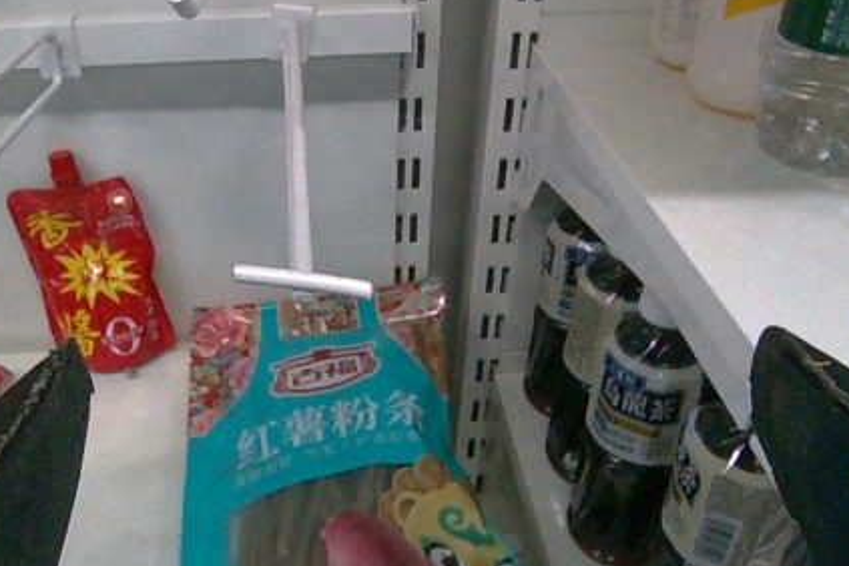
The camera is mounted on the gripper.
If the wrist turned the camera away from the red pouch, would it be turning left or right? Right
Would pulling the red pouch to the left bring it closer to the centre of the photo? No
